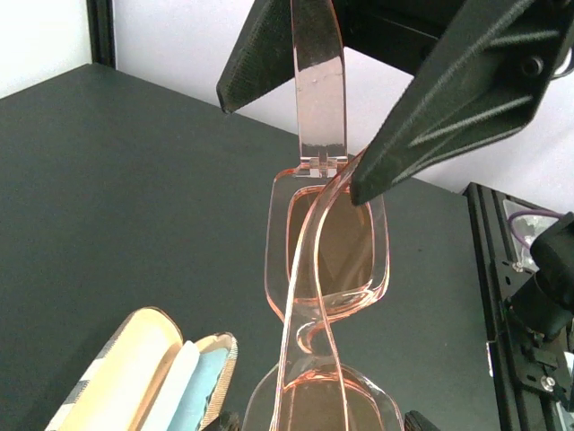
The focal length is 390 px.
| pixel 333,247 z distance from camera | 4.9 in |
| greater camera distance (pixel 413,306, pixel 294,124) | Pixel 294,124 |
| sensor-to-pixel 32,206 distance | 17.4 in |
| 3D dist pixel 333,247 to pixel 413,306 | 14.2 in |
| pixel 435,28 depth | 5.9 in |
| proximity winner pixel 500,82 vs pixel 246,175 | Pixel 500,82 |
